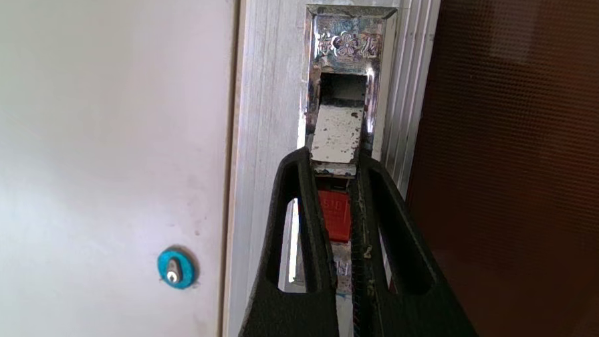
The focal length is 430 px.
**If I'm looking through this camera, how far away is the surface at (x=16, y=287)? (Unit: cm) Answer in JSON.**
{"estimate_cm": 55.6}

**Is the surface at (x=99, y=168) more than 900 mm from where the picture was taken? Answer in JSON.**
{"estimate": false}

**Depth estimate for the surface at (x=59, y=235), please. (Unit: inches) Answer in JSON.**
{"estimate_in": 20.3}

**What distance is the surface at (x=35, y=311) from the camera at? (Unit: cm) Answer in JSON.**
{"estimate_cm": 54.8}

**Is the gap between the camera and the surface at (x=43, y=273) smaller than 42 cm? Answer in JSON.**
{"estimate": false}

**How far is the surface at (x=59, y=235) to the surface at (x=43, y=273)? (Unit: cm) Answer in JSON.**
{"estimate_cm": 6.6}

